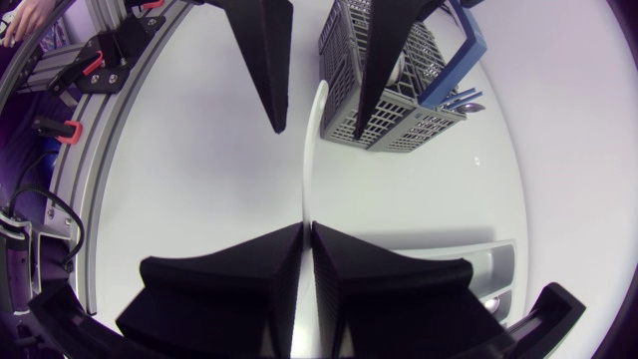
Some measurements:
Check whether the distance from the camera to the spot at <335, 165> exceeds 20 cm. Yep
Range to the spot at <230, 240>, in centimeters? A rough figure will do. 22 cm
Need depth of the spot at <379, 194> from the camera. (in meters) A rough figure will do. 0.29 m
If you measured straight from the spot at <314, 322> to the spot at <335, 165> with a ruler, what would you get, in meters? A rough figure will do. 0.19 m
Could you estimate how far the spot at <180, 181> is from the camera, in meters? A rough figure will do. 0.23 m
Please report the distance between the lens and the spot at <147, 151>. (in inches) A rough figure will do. 9 in
